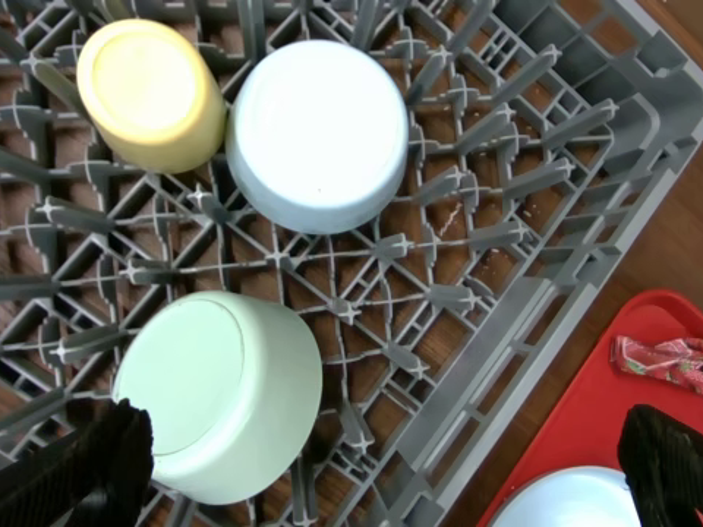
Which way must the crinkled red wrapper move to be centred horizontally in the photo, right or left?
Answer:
Left.
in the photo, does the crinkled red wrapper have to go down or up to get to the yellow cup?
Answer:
Up.
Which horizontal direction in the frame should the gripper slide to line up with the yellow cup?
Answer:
Left.
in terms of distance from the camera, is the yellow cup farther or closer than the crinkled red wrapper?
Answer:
Closer.
